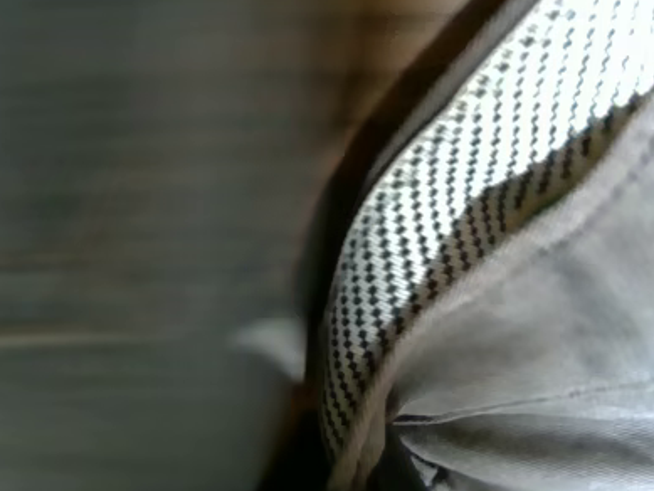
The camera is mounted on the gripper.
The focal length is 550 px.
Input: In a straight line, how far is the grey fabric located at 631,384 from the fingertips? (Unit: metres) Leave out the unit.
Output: 0.05
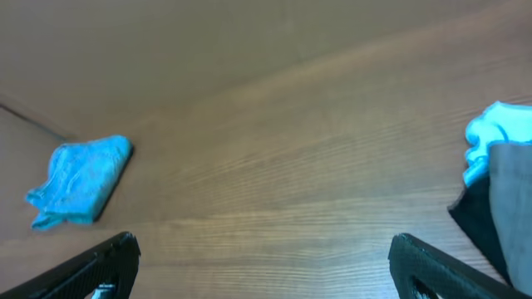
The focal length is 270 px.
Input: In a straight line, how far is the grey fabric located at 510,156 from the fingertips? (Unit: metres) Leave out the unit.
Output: 0.32
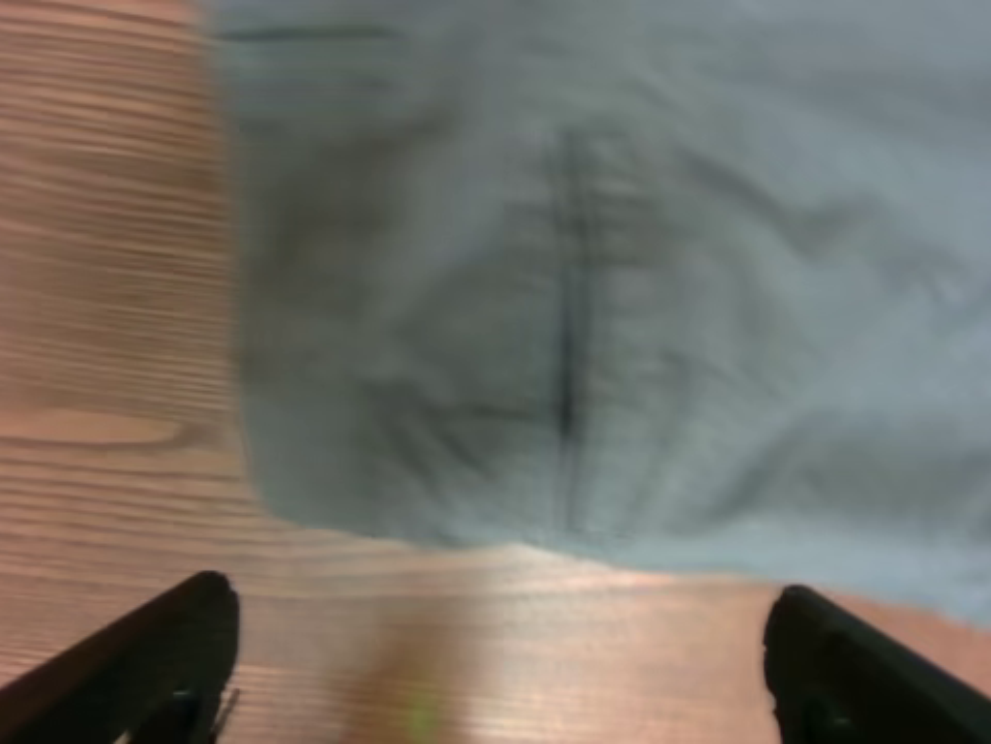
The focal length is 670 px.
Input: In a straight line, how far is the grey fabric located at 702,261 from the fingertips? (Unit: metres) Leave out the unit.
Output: 0.15
